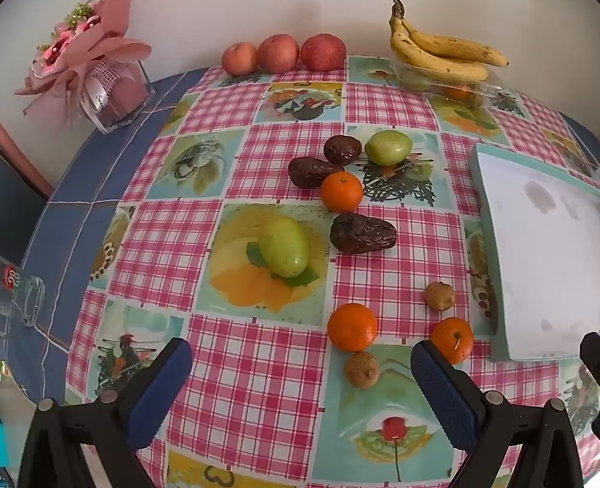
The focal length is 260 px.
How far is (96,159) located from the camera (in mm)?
350

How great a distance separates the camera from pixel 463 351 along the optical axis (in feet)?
0.464

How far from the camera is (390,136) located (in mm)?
227

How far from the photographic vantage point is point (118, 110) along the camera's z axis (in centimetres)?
35.4

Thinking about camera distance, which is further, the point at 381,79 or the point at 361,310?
the point at 381,79

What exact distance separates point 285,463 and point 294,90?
1.369 ft

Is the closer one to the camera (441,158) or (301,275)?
(301,275)

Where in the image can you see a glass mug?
[10, 291]

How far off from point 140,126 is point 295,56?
0.935ft

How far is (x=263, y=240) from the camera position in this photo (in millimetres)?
195

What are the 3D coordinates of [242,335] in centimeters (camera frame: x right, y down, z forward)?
(-4.5, 7.0, 19.0)

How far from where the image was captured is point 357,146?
0.244m

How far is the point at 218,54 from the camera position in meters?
0.417

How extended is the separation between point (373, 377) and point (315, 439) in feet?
0.203

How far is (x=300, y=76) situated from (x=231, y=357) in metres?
0.402

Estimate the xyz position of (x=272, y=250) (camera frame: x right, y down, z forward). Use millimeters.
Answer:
(-19, 5, 189)

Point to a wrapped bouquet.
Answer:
[85,51]

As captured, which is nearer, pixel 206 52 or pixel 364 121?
pixel 364 121

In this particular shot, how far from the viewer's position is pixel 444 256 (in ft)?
0.657
